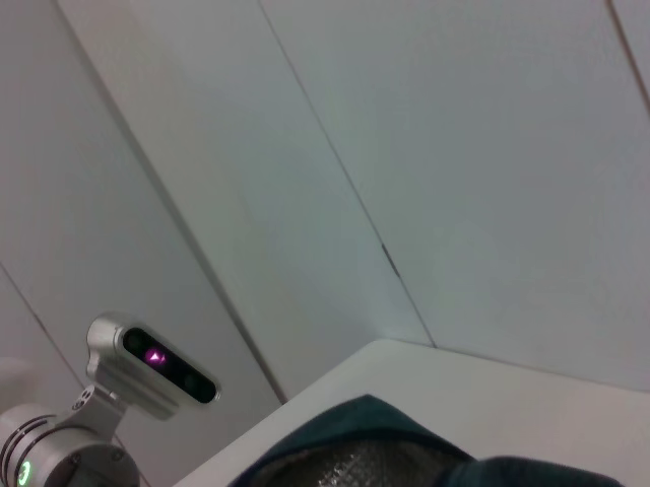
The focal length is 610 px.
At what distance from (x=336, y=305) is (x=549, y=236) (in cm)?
45.6

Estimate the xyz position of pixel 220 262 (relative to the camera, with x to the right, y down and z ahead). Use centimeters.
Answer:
(-23.3, 3.5, 128.9)

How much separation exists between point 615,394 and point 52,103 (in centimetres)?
118.5

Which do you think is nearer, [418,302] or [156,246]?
[418,302]

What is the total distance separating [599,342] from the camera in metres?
0.516

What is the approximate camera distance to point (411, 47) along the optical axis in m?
0.510

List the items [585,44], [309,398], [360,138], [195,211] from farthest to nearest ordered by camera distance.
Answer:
[195,211], [309,398], [360,138], [585,44]

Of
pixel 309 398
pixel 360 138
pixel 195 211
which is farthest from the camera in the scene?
pixel 195 211

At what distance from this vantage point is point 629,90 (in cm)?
38.4

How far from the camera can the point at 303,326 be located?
3.534 ft

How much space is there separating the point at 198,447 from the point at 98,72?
86.7 centimetres

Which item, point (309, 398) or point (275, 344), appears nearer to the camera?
point (309, 398)

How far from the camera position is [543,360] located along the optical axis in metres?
0.587

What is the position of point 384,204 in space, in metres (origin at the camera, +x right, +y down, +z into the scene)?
(0.057, -0.045, 0.665)

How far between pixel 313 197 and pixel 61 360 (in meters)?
0.836

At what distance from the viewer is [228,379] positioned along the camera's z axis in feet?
4.766

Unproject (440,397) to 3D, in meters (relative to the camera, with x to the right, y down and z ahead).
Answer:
(0.112, 0.157, 0.639)

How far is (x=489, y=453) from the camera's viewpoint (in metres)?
0.523

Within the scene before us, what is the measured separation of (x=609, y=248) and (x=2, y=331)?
4.028 feet

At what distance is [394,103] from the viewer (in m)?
0.564

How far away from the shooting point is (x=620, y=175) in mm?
419

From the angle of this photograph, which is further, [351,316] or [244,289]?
[244,289]

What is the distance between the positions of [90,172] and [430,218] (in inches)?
37.07
